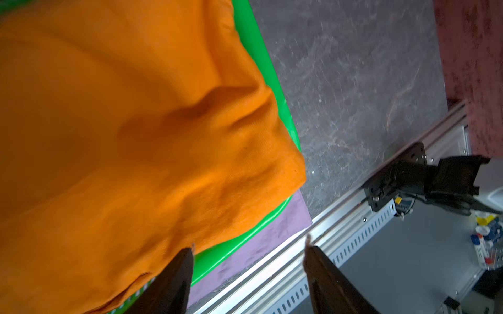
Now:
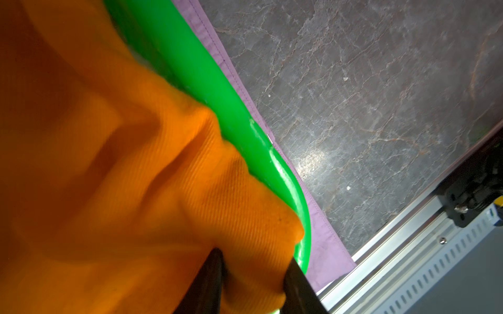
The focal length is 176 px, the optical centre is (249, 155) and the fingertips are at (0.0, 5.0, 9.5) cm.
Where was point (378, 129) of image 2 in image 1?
[335, 137]
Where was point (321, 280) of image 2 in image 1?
[290, 229]
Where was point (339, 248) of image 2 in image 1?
[304, 208]
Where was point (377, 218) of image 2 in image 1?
[328, 197]
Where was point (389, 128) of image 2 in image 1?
[341, 138]
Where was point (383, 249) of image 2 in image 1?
[329, 219]
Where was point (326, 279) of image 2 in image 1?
[293, 230]
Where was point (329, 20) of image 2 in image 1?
[315, 62]
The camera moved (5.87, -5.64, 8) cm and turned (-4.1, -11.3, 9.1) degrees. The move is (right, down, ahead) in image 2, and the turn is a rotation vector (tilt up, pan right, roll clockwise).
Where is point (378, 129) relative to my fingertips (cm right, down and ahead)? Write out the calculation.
Same point in image 1: (335, 137)
Lens distortion: small
With the camera's turn undone = (335, 137) rotated by (4.1, 11.3, -9.1) degrees = (379, 103)
Shift in y = 103 - 129 = -26 px
Pixels from centre = 103 - 155 = -52 px
Depth = (focal length * move down - pixels from centre * move ahead) / shift = (176 * (-5.64) - (-52) * 8) / (-26) = (-992.64 - (-416)) / (-26) = -576.64 / (-26) = 22.2 cm
Right of the camera ≈ 16.3 cm
Down from the camera ≈ -3.1 cm
From the fingertips = (right, down, depth) - fingertips = (16.3, -3.1, 22.2) - (0.0, 5.0, 9.5) = (16.3, -8.1, 12.7) cm
Between the fingers? no
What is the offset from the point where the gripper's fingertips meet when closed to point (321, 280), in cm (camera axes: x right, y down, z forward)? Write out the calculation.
Same point in image 1: (290, 229)
Lens distortion: small
With the camera's turn undone = (290, 229) rotated by (4.1, 11.3, -9.1) degrees = (338, 209)
Shift in y = 209 - 280 = -71 px
Pixels from centre = 209 - 155 = 54 px
Depth = (focal length * move down - pixels from centre * move ahead) / shift = (176 * (-5.64) - 54 * 8) / (-71) = (-992.64 - 432) / (-71) = -1424.64 / (-71) = 20.1 cm
Right of the camera ≈ 8.2 cm
Down from the camera ≈ 13.4 cm
From the fingertips = (right, down, depth) - fingertips = (8.2, 13.4, 20.1) - (0.0, 5.0, 9.5) = (8.2, 8.4, 10.6) cm
Between the fingers? no
